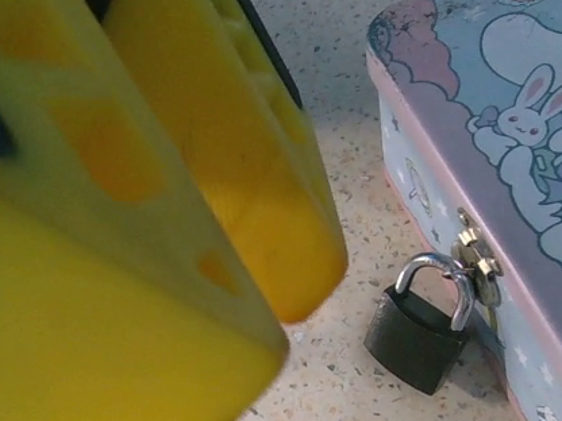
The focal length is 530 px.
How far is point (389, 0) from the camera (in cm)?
28.2
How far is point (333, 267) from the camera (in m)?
0.083
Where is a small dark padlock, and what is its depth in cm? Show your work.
Location: (414, 338)
Opposite edges: (382, 294), (466, 341)
Apparent size = sqrt((466 - 382)^2 + (341 - 294)^2) = 96 px
True size: about 3.1 cm
Depth = focal length * true size / apparent size = 530 * 3.1 / 96 = 17.1 cm
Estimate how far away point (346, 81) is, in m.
0.268
